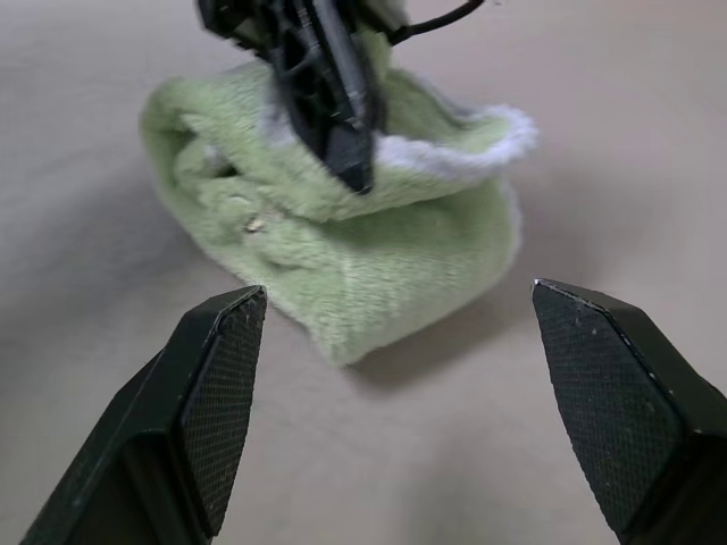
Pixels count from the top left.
The camera sees the surface at column 446, row 410 at a depth of 16.1 centimeters.
Comparing the surface at column 429, row 504 and the surface at column 126, row 219, the more distant object is the surface at column 126, row 219.
The picture puts the surface at column 498, row 441 at a depth of 15.2 centimeters.
